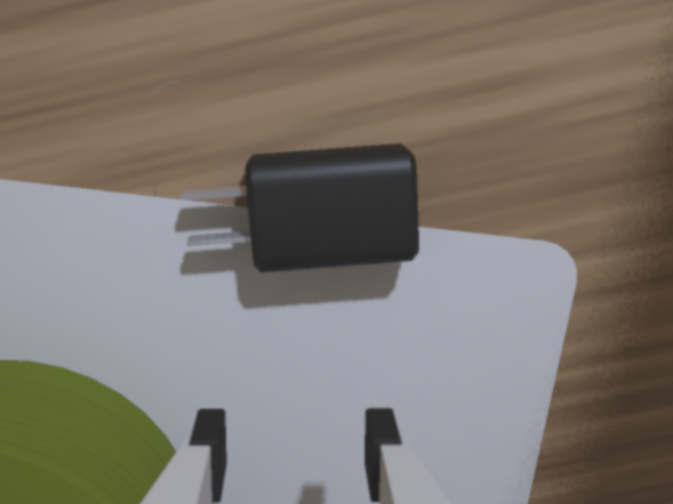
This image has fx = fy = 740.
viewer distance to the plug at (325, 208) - 19.0 cm.
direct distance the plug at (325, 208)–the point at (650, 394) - 12.3 cm.
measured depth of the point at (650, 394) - 23.6 cm.
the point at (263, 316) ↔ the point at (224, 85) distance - 6.8 cm.
